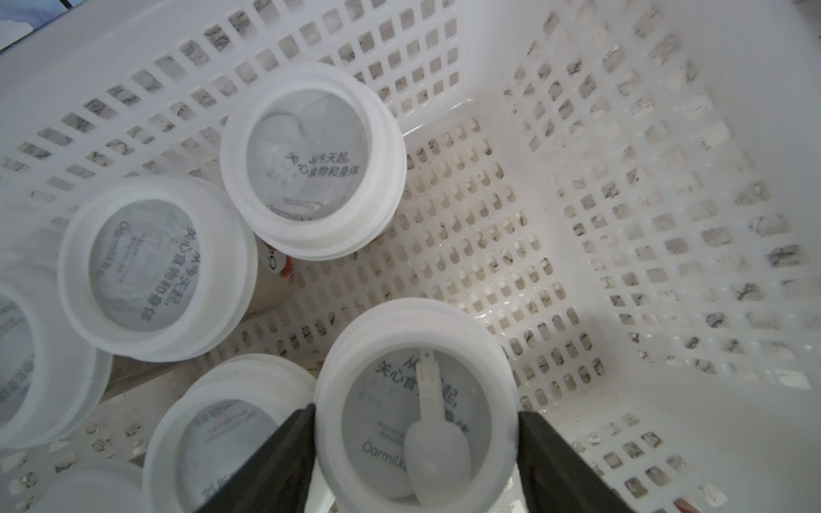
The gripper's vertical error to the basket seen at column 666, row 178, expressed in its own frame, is 7 cm up.
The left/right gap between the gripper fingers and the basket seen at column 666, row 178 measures 9 cm to the right.
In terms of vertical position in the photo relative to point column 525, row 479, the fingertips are further up.
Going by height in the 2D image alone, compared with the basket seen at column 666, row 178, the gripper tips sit lower.
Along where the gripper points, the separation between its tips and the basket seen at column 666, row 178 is 4 cm.
